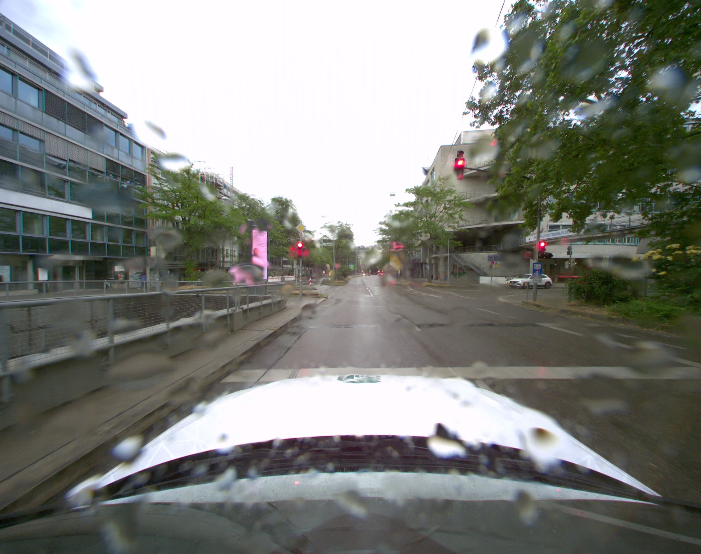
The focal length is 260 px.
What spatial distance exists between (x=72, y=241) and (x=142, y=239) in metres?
7.42

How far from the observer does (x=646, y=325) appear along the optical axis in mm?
7445

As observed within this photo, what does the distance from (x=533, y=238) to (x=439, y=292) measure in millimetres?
15114

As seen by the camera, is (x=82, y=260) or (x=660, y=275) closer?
(x=660, y=275)

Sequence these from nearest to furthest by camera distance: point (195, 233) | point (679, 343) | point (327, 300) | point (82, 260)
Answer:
point (679, 343) → point (327, 300) → point (82, 260) → point (195, 233)

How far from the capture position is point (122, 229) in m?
26.4

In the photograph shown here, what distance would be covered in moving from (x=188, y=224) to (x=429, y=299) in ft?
83.4

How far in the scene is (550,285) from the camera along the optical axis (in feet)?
92.6

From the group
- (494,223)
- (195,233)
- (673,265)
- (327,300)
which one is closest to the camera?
(673,265)

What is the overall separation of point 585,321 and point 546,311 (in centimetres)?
228

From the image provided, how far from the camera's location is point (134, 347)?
12.3 ft

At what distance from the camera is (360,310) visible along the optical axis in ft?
38.0

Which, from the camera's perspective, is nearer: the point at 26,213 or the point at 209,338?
the point at 209,338

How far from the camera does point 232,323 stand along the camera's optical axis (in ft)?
21.8

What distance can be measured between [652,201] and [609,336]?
51.8 ft

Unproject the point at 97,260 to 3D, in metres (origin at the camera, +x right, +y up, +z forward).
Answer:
(-23.96, 1.42, 24.38)

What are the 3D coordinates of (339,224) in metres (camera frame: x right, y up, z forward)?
(-2.88, 9.27, 48.11)

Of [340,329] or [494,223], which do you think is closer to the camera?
[340,329]

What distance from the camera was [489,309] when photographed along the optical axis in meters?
11.5

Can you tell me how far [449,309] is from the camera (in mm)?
11598

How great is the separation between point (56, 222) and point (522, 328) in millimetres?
35593

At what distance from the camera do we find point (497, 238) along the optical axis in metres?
46.1

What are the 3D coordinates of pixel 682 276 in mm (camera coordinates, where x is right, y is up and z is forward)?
(9015, -21, 7230)
